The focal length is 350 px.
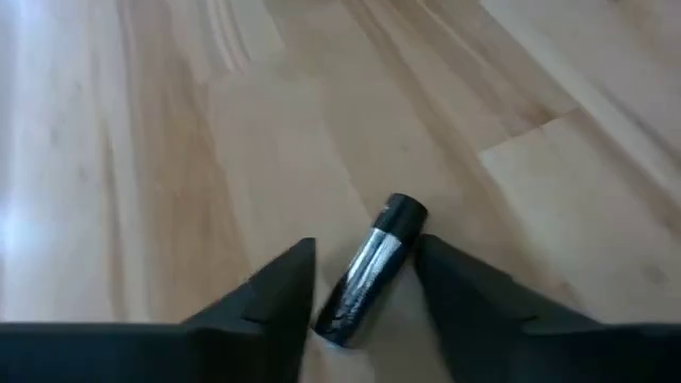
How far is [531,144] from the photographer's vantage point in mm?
108

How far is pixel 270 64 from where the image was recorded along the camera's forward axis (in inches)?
5.04

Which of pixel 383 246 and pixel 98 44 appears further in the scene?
pixel 98 44

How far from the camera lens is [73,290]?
100 mm

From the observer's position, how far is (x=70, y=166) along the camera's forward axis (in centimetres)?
12.0

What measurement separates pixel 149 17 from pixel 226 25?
4.0cm

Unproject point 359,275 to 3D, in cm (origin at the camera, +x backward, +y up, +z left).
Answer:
(-8.7, -2.0, -0.4)

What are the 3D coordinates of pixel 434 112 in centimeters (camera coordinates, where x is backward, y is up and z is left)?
(-11.6, 2.8, -3.1)

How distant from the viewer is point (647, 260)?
9.1 cm

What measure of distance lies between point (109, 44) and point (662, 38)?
0.688ft

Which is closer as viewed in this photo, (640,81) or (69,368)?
(69,368)

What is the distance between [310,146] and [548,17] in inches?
4.02

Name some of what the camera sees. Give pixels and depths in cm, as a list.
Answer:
- single battery (371, 269): 8.7 cm

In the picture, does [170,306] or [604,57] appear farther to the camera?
[604,57]

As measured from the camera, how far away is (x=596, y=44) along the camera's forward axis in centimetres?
12.0

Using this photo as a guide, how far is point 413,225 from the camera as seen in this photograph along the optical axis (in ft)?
0.297

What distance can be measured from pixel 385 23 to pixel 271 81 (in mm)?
51

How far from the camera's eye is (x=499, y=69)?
12.0 cm
